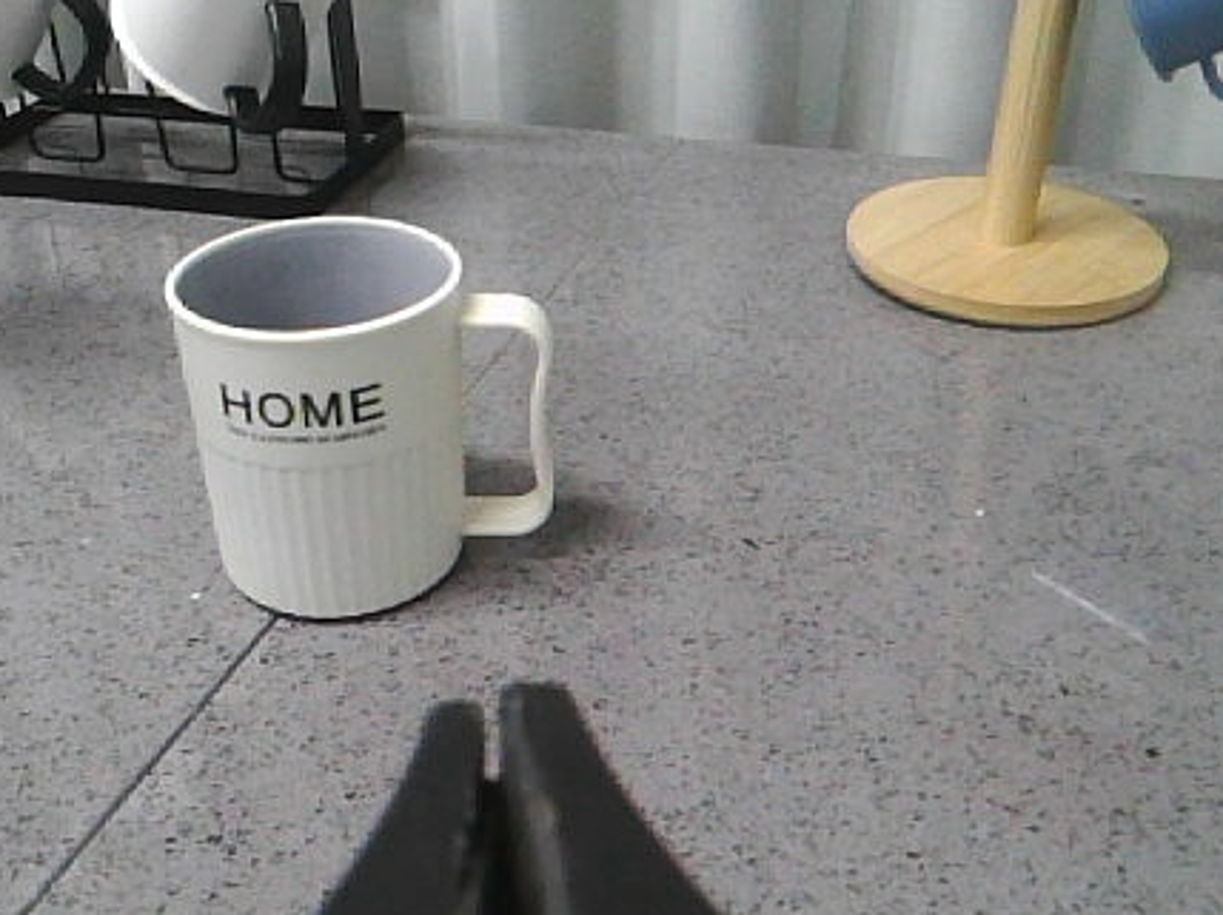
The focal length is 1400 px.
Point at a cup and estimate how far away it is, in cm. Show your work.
Position in the image: (334, 277)
Opposite edges: (338, 218), (416, 595)
Span in the image = sqrt((416 - 338)**2 + (595 - 218)**2) = 385 px
Actual span ~ 11.5 cm
Depth = focal length * actual span / span in the image = 1400 * 11.5 / 385 = 41.8 cm
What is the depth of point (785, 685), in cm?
38.3
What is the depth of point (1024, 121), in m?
0.568
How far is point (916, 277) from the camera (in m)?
0.569
